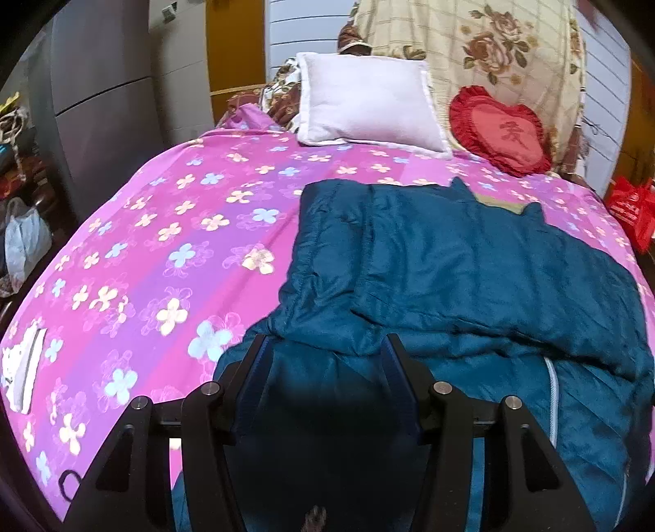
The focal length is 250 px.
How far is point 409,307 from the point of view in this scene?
0.542ft

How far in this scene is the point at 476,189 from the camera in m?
0.42

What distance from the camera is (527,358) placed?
15.3 cm

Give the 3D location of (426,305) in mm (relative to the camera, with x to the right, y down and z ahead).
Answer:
(67, 21, 163)

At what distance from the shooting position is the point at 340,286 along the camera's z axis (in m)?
0.18

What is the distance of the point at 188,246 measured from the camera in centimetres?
27.7

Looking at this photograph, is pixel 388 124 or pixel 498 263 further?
pixel 388 124

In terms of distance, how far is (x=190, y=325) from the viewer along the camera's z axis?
20.0 centimetres

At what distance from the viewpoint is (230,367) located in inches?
3.50

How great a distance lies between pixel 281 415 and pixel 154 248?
0.28m

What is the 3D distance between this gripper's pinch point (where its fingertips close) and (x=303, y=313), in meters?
0.04

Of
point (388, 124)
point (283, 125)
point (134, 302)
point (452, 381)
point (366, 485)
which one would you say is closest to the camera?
point (366, 485)

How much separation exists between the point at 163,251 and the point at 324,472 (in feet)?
0.98

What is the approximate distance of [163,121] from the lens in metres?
1.07

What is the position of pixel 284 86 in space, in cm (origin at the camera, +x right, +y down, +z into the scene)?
(-14.4, -62.0, 65.6)

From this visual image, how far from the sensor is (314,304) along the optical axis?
0.17 metres

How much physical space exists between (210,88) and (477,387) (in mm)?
1438

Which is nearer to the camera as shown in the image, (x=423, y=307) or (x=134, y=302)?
(x=423, y=307)

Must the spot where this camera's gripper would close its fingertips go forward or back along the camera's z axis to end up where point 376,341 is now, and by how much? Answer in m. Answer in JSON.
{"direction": "forward", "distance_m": 0.031}

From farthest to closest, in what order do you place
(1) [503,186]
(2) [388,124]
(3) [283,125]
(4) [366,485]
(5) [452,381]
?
1. (3) [283,125]
2. (2) [388,124]
3. (1) [503,186]
4. (5) [452,381]
5. (4) [366,485]

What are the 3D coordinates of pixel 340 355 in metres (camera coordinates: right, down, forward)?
(0.009, 0.055, 0.165)

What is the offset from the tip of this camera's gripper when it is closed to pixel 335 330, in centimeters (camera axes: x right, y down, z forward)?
(0.5, 0.2, 3.4)

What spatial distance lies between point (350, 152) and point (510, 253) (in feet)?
1.40

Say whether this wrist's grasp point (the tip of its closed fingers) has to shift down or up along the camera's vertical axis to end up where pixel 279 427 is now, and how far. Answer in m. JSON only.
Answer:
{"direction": "down", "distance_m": 0.056}

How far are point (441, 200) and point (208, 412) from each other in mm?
232

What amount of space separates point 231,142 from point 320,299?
21.31 inches

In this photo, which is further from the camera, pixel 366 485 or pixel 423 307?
pixel 423 307
